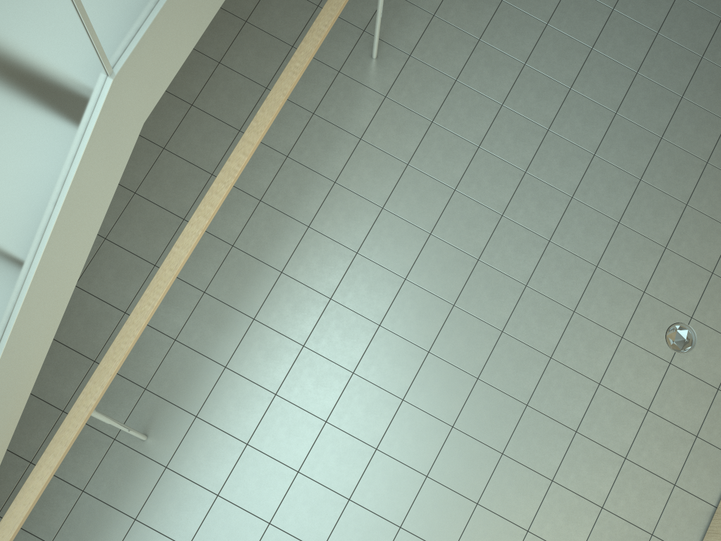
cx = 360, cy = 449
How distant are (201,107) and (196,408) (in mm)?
1821

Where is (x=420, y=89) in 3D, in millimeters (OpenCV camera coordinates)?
(369, -2209, 3667)

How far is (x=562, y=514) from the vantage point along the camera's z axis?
3.39m

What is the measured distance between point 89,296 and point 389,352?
5.66ft

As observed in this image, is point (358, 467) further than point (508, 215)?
No

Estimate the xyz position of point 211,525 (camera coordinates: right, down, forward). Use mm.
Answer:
(-811, 415, 3258)

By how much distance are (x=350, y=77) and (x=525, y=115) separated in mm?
1098

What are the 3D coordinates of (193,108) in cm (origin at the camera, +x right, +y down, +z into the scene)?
(-99, -202, 356)

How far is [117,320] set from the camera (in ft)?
11.0

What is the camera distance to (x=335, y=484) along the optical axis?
3.33m

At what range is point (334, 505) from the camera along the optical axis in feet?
10.9

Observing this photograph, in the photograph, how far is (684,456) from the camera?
3479 mm

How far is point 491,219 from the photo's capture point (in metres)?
3.59

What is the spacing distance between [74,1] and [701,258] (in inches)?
138

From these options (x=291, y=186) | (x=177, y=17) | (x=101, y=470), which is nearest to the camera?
(x=177, y=17)

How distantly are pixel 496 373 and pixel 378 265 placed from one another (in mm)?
939

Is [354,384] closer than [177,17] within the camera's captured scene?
No

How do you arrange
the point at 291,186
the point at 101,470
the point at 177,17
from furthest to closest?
the point at 291,186
the point at 101,470
the point at 177,17

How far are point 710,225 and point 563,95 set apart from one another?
1.21 metres

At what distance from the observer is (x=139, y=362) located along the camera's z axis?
3347mm

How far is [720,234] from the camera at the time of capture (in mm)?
3672

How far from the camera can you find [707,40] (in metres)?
3.84

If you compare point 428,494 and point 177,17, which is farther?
point 428,494
